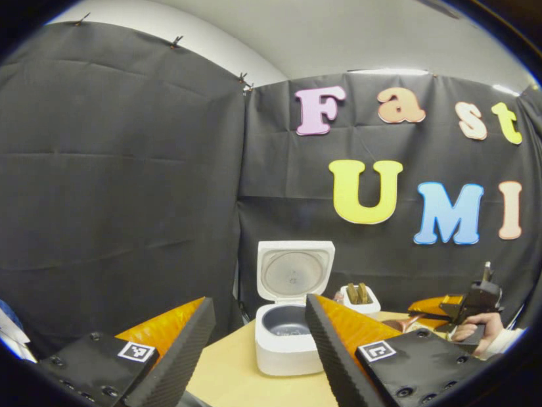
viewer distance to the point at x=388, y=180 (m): 0.863
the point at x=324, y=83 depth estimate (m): 1.057
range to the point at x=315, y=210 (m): 1.034
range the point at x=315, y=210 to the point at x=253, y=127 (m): 0.725
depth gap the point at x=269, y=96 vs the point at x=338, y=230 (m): 0.273
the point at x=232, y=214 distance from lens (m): 1.181
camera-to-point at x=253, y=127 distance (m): 1.271
